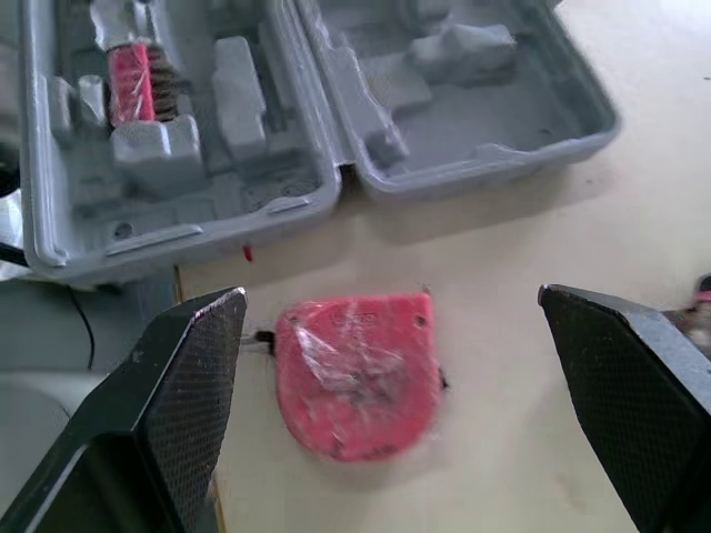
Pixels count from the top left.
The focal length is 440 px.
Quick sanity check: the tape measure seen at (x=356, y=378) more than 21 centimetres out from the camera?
No
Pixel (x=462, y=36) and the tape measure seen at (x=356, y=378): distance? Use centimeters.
16.9 centimetres
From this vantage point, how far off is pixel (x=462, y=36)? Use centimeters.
20.8 centimetres
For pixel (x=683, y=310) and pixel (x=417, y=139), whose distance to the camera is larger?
Pixel (x=417, y=139)
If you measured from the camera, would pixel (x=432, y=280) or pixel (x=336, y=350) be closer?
Pixel (x=336, y=350)
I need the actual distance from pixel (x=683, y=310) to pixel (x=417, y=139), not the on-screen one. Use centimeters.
12.9 centimetres
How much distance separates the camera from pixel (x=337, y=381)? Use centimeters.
14.6 centimetres
